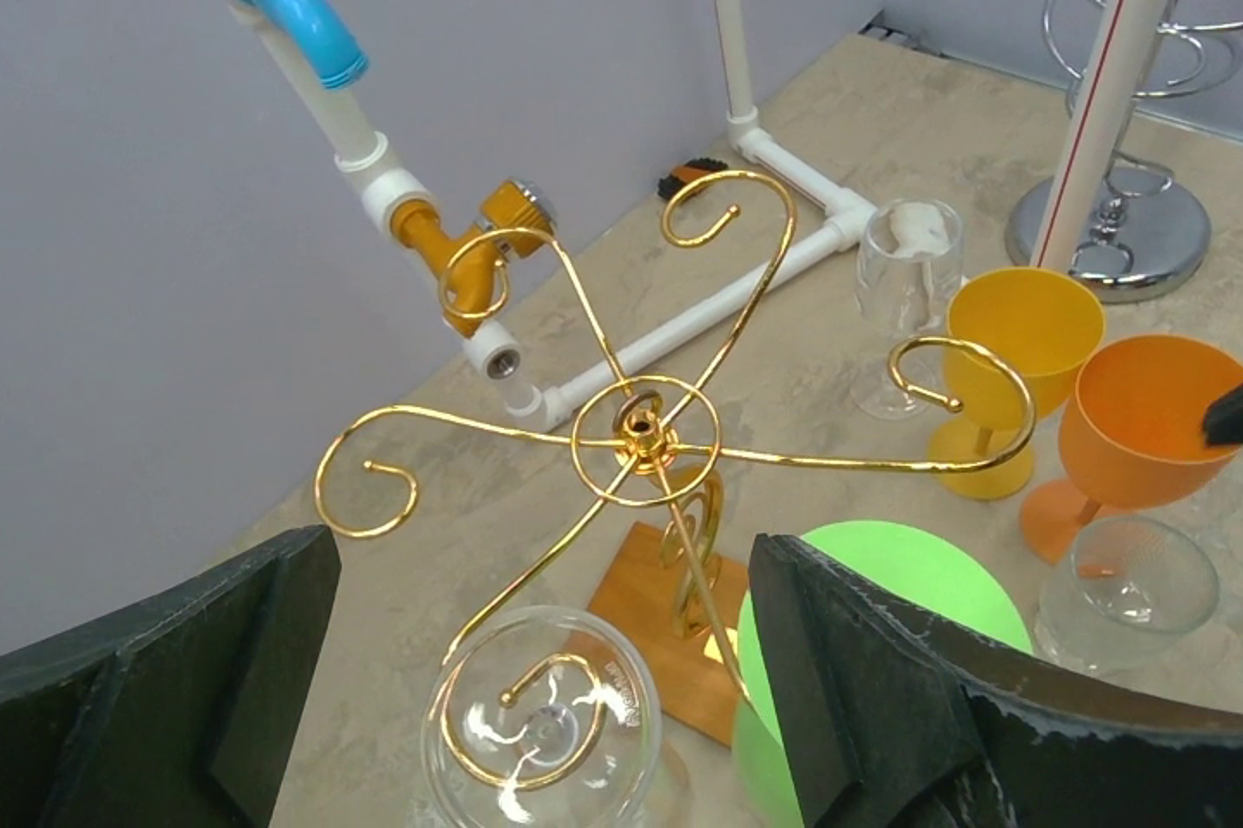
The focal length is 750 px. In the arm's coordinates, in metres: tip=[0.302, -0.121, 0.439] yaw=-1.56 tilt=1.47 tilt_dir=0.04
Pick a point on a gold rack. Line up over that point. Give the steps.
Gold rack: at (646, 444)
Spot straight below the gripper: (632, 666)
Error right in the picture ≈ 0.006 m
Error up in the picture ≈ 0.086 m
Picture right, in the arm's axes = (cos(yaw), sin(yaw)) = (cos(-1.56), sin(-1.56)) = (0.011, -1.000)
Picture up, in the arm's axes = (-sin(yaw), cos(yaw)) = (1.000, 0.011)
Move = error right * picture right + error up * picture up = 0.006 * (0.011, -1.000) + 0.086 * (1.000, 0.011) = (0.086, -0.005) m
New position = tip + move = (0.302, -0.121) + (0.086, -0.005) = (0.388, -0.126) m
Length of the move = sqrt(0.086^2 + (-0.005)^2) = 0.086 m
Already lined up (within 0.02 m)? 0.086 >= 0.02, so no
